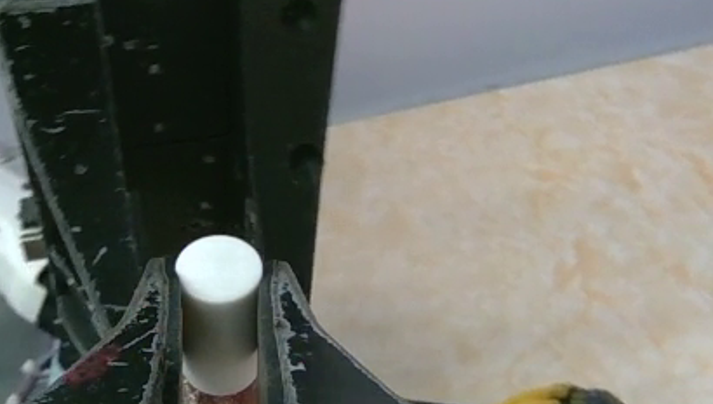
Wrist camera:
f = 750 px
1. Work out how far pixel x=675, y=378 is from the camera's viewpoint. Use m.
The depth is 0.491 m.
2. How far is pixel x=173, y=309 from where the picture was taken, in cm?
About 11.3 cm.
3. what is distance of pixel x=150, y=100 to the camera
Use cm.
That's 16.9 cm.
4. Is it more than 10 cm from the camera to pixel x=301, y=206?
yes
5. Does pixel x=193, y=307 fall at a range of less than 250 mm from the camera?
yes
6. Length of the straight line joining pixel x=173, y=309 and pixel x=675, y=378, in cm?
Roughly 44.6 cm.
